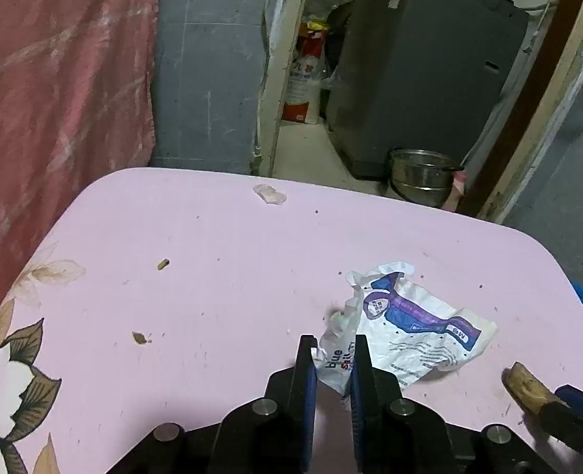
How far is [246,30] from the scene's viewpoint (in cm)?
49.2

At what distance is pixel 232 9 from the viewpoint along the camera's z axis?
1.508 ft

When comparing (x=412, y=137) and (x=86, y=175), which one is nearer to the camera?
(x=86, y=175)

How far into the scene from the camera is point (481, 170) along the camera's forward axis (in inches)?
35.14

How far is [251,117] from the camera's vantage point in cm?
62.1

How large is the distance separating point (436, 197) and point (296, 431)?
40.29 inches

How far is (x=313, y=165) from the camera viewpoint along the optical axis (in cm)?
125.7

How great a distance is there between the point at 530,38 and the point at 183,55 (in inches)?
44.87

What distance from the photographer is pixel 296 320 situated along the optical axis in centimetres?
16.1

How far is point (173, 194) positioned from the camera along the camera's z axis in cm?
22.0

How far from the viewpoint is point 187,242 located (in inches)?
7.43

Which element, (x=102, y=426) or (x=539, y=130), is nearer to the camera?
(x=102, y=426)

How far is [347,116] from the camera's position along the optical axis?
121.2cm

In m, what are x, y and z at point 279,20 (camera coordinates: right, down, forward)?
(-0.034, -0.399, 0.487)

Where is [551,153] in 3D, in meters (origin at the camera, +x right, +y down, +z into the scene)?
(0.736, -0.265, 0.671)

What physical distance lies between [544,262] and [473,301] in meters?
0.135

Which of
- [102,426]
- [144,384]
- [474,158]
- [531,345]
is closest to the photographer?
[102,426]

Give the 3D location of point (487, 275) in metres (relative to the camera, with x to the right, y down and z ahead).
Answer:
(0.151, 0.028, 0.211)

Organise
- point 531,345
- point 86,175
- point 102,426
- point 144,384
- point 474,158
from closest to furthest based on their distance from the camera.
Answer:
point 102,426
point 144,384
point 531,345
point 86,175
point 474,158

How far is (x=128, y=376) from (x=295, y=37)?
623mm

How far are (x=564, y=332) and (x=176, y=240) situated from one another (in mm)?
296

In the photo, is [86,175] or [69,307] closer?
[69,307]

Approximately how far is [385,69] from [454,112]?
0.324 m
